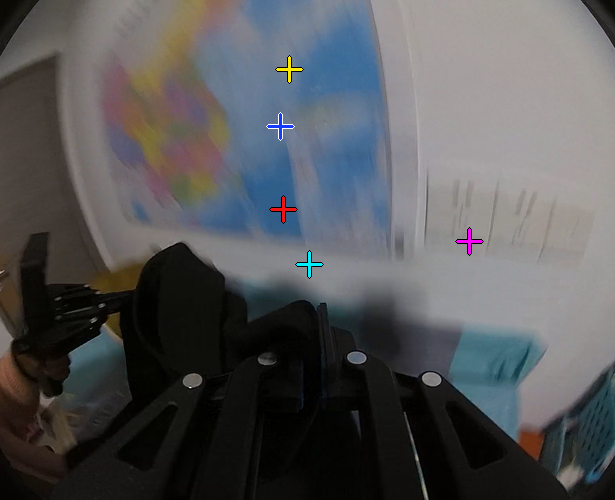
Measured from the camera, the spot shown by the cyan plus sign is 46.4 centimetres away.
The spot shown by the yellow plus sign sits 27.2 centimetres from the camera.
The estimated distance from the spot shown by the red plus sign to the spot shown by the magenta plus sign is 30.8 centimetres.
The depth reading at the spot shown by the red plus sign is 42.3 centimetres.
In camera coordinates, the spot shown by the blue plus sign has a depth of 33.4 centimetres.
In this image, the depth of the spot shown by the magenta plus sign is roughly 29.2 centimetres.
